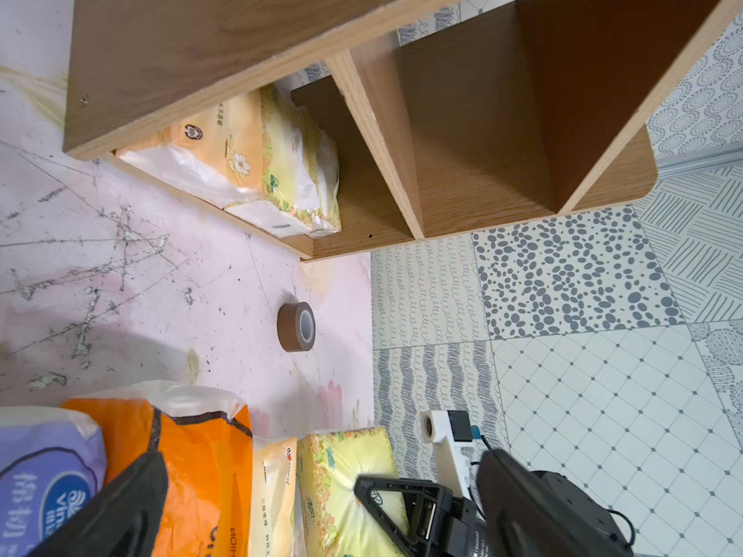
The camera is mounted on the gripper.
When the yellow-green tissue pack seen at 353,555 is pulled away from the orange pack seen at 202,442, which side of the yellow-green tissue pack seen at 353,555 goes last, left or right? Left.
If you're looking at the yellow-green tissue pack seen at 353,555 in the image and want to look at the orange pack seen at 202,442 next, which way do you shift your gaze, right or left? Left.
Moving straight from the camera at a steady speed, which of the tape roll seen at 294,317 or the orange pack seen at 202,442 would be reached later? The tape roll.
